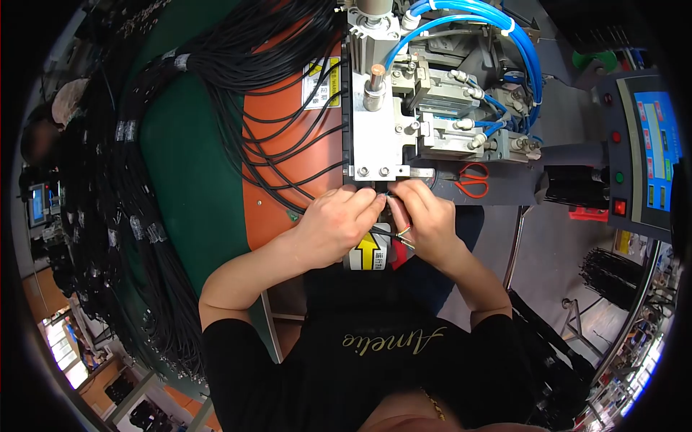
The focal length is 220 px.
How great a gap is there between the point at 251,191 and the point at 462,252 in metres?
0.310

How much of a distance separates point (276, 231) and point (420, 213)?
0.199 m

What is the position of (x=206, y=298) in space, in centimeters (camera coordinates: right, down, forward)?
(-21.5, 12.7, 26.5)

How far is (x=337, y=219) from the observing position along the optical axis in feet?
0.736

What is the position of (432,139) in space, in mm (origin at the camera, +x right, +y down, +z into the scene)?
(93, -83, 228)

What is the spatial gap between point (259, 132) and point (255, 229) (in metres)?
0.142

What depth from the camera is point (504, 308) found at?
28.0cm

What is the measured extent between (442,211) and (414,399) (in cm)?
21.4

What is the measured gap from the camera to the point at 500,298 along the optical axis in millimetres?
282

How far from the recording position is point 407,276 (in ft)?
1.533

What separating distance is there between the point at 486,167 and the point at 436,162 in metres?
0.120

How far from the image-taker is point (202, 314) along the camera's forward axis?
25.3cm

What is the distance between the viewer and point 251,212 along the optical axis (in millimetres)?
308

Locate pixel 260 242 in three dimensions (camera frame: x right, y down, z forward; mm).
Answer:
(-134, 43, 312)

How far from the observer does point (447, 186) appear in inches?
16.03

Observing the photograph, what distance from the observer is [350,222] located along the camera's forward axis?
0.227m

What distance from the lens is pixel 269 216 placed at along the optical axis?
307 mm
